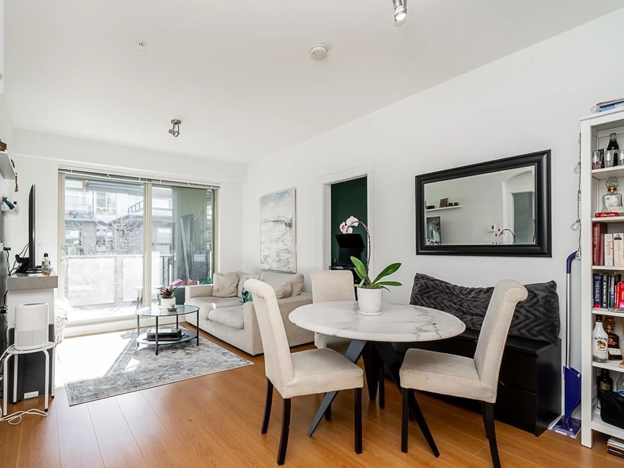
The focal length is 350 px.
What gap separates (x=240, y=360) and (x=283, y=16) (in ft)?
10.3

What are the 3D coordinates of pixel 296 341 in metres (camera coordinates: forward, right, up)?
(4.11, -0.18, -1.26)

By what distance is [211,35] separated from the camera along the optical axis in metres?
2.41

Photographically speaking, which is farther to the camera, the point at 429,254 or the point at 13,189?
the point at 13,189

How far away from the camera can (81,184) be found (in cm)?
487

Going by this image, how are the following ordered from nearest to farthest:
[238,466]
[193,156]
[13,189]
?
[238,466] < [13,189] < [193,156]

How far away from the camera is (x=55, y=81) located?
9.72 feet

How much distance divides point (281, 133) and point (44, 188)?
3.16 m

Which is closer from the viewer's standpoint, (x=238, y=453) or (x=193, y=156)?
(x=238, y=453)

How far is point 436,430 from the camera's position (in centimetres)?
233

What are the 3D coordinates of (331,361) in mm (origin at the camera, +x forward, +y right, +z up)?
(2165, 115, -779)

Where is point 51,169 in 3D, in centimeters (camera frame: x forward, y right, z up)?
(446, -343, 85)

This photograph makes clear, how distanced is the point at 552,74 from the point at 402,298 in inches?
83.6

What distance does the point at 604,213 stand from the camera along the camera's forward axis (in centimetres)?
222

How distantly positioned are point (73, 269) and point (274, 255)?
285cm

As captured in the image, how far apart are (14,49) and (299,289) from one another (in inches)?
137

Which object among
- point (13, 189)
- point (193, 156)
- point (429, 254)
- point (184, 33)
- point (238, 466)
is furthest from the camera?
point (193, 156)

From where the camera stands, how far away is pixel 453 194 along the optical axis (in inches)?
124

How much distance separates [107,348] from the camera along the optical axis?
13.2 ft

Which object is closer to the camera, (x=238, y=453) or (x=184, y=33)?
(x=238, y=453)

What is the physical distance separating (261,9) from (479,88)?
1875 millimetres

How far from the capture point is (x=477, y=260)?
9.80 ft

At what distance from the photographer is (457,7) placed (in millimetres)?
2246
